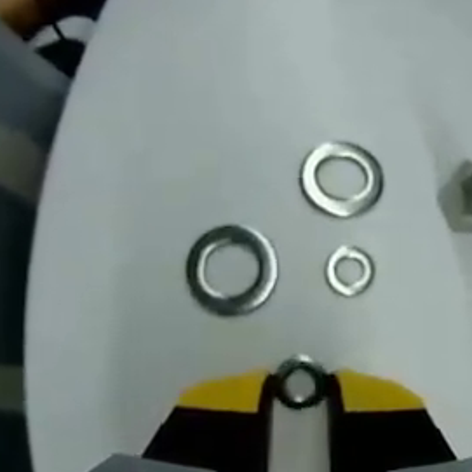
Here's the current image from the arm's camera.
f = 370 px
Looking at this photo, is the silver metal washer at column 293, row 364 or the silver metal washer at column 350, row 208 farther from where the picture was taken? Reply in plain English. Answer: Looks like the silver metal washer at column 350, row 208.
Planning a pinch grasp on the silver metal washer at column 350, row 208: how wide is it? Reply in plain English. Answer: Looks like 0.035 m.
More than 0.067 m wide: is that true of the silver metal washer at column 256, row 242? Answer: No
